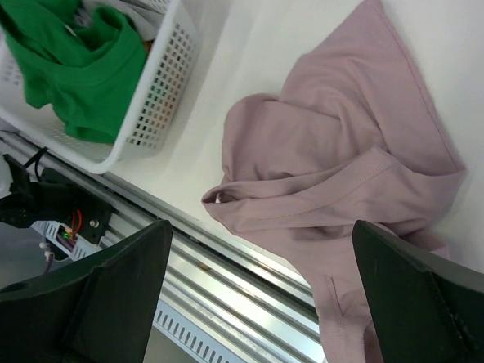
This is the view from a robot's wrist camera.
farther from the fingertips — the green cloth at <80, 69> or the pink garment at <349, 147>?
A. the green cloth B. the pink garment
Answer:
A
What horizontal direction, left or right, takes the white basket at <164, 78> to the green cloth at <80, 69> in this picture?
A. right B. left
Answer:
B
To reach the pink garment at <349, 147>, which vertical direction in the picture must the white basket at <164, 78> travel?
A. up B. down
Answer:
B
